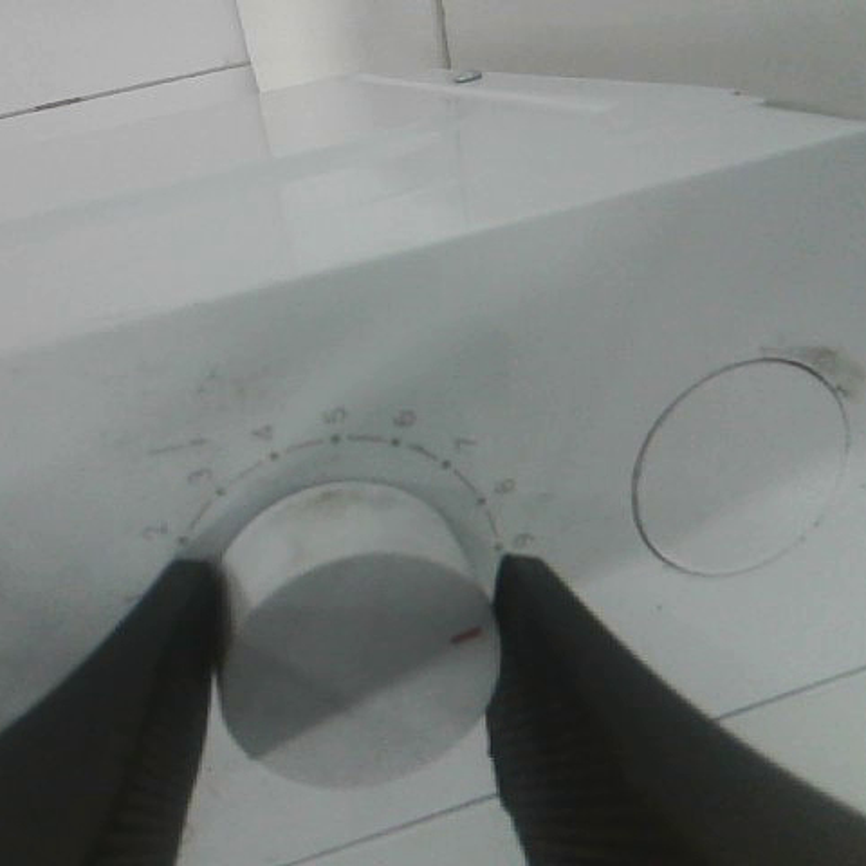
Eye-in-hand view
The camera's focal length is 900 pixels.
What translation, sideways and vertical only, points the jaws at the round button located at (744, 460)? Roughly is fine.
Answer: right by 0.06 metres, then up by 0.01 metres
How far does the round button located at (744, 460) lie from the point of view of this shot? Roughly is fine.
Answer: approx. 0.14 metres
